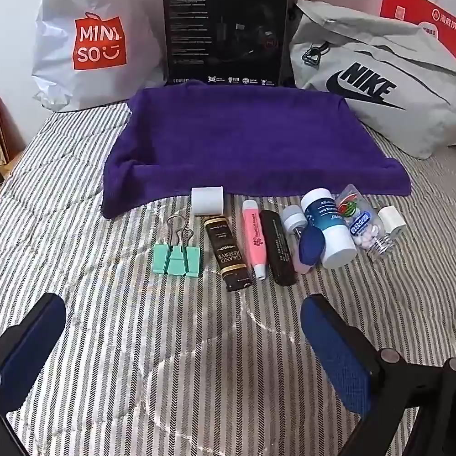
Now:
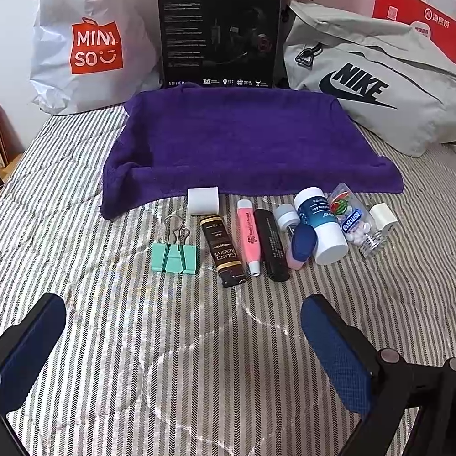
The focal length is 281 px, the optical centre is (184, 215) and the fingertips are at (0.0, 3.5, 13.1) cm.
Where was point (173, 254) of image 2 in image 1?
[176, 255]
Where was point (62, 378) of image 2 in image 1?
[58, 382]
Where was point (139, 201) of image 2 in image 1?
[141, 201]
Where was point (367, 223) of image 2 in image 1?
[375, 226]
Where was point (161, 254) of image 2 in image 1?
[163, 256]
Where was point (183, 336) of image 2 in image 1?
[185, 342]
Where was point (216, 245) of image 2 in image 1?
[220, 247]
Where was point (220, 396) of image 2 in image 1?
[222, 405]
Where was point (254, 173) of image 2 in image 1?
[259, 173]
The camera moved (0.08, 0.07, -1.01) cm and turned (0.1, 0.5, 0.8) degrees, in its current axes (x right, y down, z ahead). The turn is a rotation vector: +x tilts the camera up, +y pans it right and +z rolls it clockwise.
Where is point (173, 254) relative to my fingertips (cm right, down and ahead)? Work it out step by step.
Same point in image 1: (176, 255)
Lens distortion: small
With the camera's turn undone = (176, 255) rotated by (-0.1, -0.5, -0.8) degrees = (174, 256)
Disparity in y = 256 - 254 = 2 px, too small to triangulate
Depth by eye ~ 25.2 cm
Right of the camera = (x - centre x) * depth / focal length = (173 - 184) * 25.2 / 281 = -1.0 cm
Down from the camera = (y - centre y) * depth / focal length = (254 - 215) * 25.2 / 281 = 3.5 cm
Offset = (right, down, depth) - fingertips = (-1.0, 3.5, 25.2) - (0.0, 3.5, 13.1) = (-1.0, 0.0, 12.1) cm
If I closed now, would that point be between the fingertips? no
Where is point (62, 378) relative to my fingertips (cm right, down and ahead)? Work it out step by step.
Same point in image 1: (58, 382)
Lens distortion: too large to triangulate
Depth by eye ~ 19.1 cm
Right of the camera ~ -10.2 cm
Down from the camera ~ 13.6 cm
Offset = (right, down, depth) - fingertips = (-10.2, 13.6, 19.1) - (0.0, 3.5, 13.1) = (-10.2, 10.1, 6.0) cm
If I closed now, would that point be between the fingertips? no
